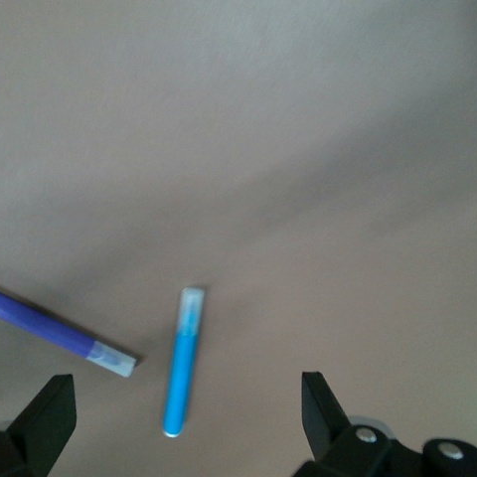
Input: Does the TCP fall short of the blue marker @ x=190, y=308 after 2 in along its heading?
Output: yep
